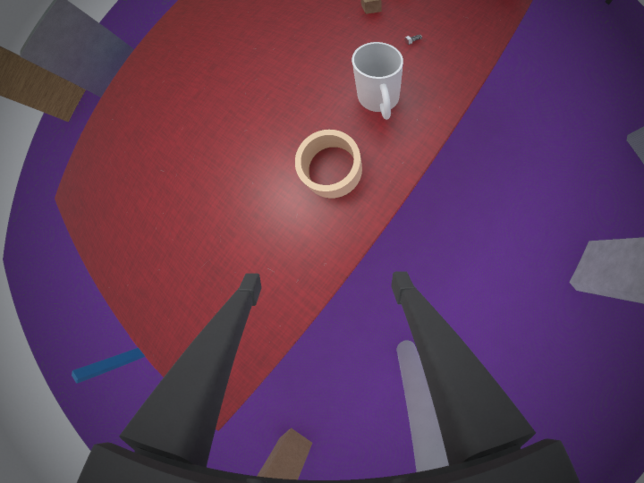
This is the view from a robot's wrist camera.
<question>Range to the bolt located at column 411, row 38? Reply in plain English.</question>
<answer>Roughly 38.1 cm.</answer>
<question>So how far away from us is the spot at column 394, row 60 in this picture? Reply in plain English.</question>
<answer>32.8 cm or so.</answer>
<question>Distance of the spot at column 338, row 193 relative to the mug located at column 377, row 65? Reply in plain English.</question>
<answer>It's about 22.4 cm.</answer>
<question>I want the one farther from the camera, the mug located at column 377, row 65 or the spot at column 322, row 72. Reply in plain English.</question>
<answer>The spot at column 322, row 72, I'd say.</answer>
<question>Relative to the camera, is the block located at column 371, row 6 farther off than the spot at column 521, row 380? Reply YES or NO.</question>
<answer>NO</answer>
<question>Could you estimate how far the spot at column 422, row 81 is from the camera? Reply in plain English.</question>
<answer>The depth is 38.8 cm.</answer>
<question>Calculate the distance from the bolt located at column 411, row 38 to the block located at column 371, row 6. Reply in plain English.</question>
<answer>Estimated: 11.8 cm.</answer>
